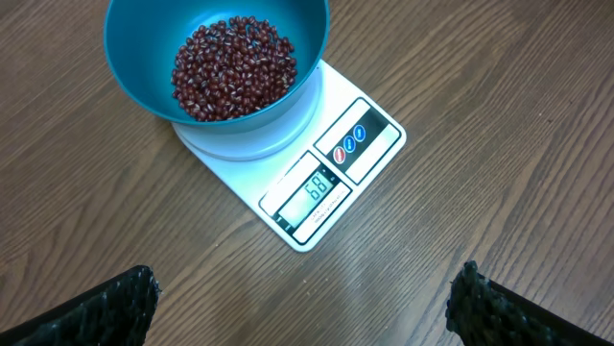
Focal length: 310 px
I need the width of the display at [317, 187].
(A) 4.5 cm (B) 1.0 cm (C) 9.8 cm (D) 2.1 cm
(D) 2.1 cm
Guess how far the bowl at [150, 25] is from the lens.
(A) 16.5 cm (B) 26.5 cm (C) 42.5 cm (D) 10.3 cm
(B) 26.5 cm
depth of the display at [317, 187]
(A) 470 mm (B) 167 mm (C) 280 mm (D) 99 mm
(C) 280 mm
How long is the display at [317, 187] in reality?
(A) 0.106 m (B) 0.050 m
(B) 0.050 m
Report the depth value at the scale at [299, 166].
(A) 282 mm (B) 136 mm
(A) 282 mm
